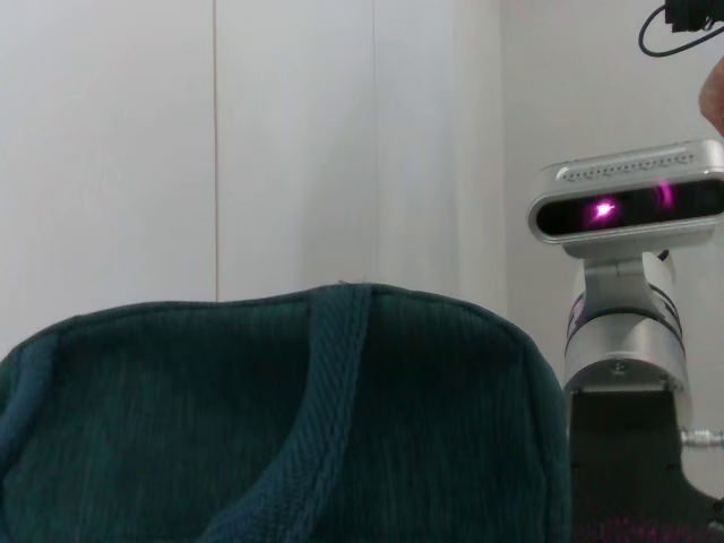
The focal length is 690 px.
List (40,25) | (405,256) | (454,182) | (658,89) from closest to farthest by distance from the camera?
(40,25), (405,256), (454,182), (658,89)

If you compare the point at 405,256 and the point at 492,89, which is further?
the point at 492,89

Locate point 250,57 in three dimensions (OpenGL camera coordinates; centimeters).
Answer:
(-10.8, 22.6, -72.0)

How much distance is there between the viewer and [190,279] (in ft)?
2.04

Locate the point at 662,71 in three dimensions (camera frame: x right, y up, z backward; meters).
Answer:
(0.644, 0.425, -1.455)

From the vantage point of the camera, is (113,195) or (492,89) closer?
(113,195)

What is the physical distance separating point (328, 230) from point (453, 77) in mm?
587

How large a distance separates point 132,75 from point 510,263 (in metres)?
1.12

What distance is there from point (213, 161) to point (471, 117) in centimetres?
83.3

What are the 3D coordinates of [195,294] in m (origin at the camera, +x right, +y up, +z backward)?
(-0.145, -0.018, -0.627)

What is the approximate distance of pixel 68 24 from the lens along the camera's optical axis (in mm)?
517

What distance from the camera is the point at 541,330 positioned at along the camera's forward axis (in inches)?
59.63

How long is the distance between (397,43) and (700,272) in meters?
0.79

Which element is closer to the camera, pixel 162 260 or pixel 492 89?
pixel 162 260

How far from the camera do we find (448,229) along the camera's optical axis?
122.6 cm

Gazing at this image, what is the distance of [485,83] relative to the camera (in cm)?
147.8

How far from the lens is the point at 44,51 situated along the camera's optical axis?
0.50 m

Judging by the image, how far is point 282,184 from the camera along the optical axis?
0.76m

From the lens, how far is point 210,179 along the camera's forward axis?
654 millimetres

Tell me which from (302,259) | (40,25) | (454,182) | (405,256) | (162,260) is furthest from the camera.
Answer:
(454,182)

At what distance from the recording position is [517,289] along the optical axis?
60.71 inches

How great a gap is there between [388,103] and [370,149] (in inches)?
4.21

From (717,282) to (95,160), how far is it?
1262 mm
